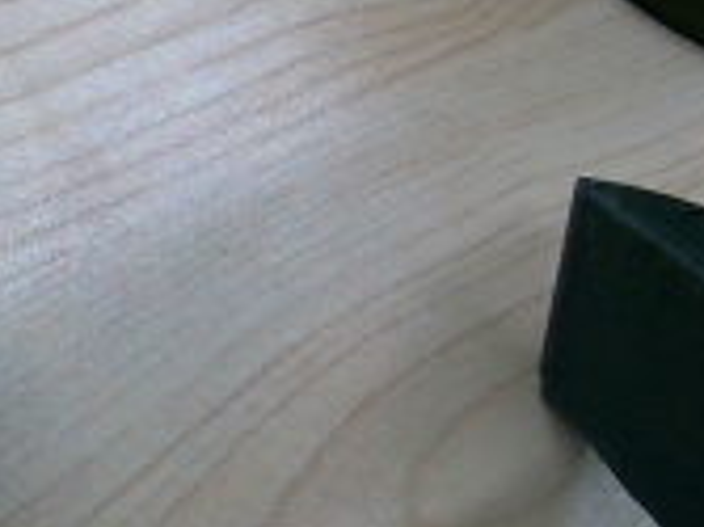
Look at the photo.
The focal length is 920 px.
Check whether the distance from the camera to pixel x=229, y=40 exceeds 29 centimetres. Return a boolean.
False
Could you estimate how far pixel x=566, y=120 is from the camera? Use a full sentence.
Measured from the camera, pixel x=566, y=120 is 12.4 centimetres away.
Is the separation between pixel x=436, y=415 and the camera under 20 centimetres? Return a boolean.
True
how far away is pixel x=196, y=246 from the camera in this shot
Use a full sentence.
Pixel x=196, y=246 has a depth from the camera of 10.6 centimetres.
how far away is pixel x=153, y=326 from the camera in this shot
Use a full sentence.
Judging by eye, pixel x=153, y=326 is 10.0 centimetres from the camera.
